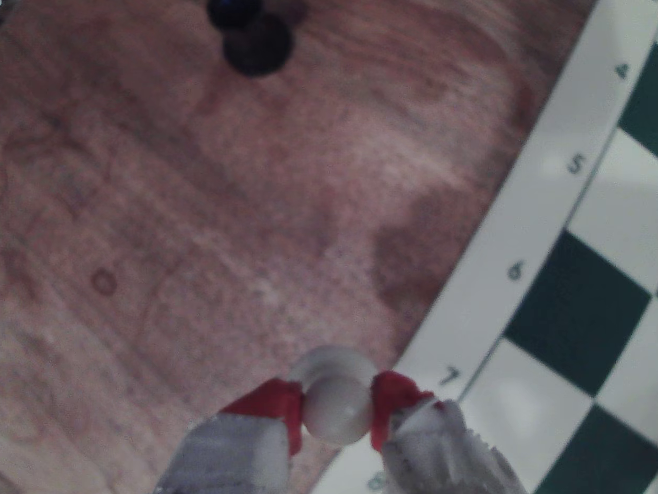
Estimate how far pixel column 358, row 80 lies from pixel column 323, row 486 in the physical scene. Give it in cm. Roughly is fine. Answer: 12 cm
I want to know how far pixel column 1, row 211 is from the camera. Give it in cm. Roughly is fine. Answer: 20 cm
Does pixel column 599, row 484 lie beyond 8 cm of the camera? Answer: yes
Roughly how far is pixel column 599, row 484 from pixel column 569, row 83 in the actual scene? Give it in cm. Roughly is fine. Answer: 12 cm
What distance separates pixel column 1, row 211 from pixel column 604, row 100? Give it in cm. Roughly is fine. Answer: 20 cm
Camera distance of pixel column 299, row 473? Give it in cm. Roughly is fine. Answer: 18 cm
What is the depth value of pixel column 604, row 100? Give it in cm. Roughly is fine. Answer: 18 cm
